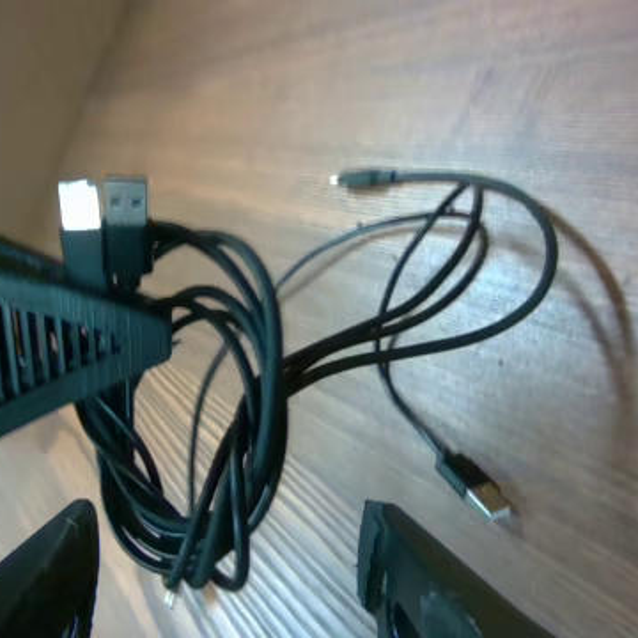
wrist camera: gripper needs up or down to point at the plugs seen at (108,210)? up
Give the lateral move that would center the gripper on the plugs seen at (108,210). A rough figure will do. left: 4 cm
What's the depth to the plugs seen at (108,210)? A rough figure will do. around 17 cm
